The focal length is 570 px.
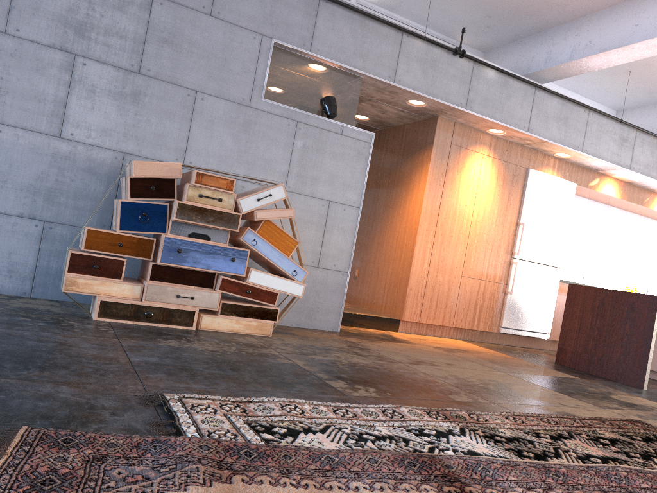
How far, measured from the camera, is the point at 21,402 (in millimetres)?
2147

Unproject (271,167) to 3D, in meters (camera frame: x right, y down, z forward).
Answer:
(-0.79, -0.89, 5.54)

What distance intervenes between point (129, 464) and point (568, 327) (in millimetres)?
5904

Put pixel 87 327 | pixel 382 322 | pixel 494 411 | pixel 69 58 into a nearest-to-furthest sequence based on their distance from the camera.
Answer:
1. pixel 494 411
2. pixel 87 327
3. pixel 69 58
4. pixel 382 322

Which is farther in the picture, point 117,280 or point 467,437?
point 117,280

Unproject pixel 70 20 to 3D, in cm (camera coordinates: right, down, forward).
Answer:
(-231, -194, 463)

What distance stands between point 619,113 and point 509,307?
160 inches

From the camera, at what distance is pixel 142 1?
487cm

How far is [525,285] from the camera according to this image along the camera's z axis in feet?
25.7

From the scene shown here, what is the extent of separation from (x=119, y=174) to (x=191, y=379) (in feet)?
8.69

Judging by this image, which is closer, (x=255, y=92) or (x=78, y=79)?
(x=78, y=79)

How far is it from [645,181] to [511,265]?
266 centimetres

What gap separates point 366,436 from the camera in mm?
2399

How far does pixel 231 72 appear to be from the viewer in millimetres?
5284

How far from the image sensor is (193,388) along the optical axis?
2778 mm

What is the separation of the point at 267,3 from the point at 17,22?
2119 millimetres

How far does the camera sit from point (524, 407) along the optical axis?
3765mm

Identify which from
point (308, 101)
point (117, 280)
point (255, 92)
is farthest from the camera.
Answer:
point (308, 101)

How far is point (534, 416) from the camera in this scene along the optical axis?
3.44 metres

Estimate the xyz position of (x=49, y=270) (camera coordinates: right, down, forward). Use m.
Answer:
(-2.51, 0.10, 4.70)

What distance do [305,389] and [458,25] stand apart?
577cm

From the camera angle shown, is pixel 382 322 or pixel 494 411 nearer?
pixel 494 411

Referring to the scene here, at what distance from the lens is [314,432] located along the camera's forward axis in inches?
92.4
